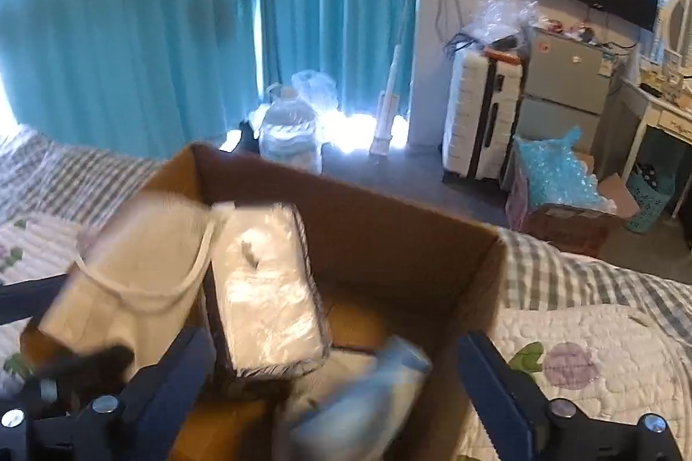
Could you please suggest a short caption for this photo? Packing items into a box on a bed
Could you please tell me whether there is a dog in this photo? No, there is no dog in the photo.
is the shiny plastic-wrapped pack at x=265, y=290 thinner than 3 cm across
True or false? false
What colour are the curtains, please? Turquoise blue
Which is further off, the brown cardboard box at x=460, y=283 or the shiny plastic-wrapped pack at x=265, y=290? the brown cardboard box
